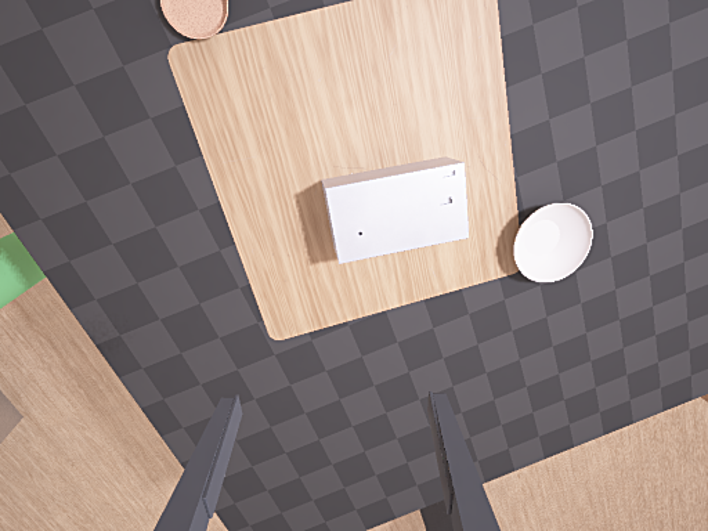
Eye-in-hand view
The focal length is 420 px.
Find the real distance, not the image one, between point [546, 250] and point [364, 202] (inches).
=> 10.6in
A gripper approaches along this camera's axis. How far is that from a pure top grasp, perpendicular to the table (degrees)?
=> 22°
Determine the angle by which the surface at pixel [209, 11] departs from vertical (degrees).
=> 90°
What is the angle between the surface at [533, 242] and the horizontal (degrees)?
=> 1°
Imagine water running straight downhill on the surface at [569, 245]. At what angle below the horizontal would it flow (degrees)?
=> 37°
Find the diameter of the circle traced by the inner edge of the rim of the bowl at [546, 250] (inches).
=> 3.9in
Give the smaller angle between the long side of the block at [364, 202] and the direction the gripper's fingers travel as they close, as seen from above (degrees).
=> 8°
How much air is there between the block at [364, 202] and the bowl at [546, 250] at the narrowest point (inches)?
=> 2.9in
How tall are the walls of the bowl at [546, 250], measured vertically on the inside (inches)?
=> 1.0in
